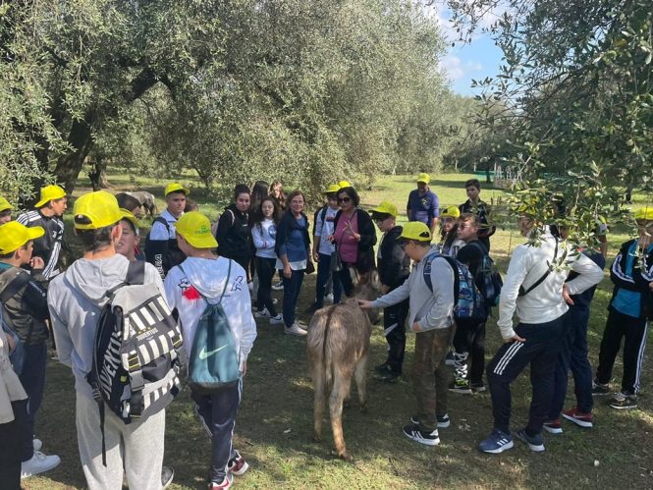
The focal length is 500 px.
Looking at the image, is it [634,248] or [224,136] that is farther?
[224,136]

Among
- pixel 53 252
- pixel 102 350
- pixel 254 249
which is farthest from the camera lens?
pixel 254 249

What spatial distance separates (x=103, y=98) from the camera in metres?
8.06

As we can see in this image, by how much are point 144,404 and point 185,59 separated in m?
6.66

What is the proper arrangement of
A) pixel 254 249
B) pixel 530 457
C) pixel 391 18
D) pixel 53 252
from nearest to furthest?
pixel 530 457 < pixel 53 252 < pixel 254 249 < pixel 391 18

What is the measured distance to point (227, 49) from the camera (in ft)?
27.8

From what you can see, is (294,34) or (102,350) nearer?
(102,350)

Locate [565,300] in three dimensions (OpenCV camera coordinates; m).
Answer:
(2.04, 0.48, 4.22)

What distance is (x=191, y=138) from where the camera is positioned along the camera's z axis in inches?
404

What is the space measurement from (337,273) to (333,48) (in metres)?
4.47

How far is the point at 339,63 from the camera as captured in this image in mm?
9475

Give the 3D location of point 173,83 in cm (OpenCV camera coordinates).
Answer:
(-274, -288, 889)

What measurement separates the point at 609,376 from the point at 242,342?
4.27 m

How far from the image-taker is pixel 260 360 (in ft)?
20.1

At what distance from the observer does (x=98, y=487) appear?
3.02m

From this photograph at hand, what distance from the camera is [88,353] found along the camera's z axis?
2808 mm

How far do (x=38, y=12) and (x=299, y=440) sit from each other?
6.57 meters

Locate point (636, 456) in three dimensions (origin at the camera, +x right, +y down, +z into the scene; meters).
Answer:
(2.76, 1.88, 4.38)

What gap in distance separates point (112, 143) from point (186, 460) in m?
10.7

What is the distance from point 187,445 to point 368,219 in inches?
144

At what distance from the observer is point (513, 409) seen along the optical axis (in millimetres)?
5143

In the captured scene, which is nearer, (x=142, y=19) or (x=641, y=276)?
(x=641, y=276)

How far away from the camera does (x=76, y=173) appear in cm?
1071
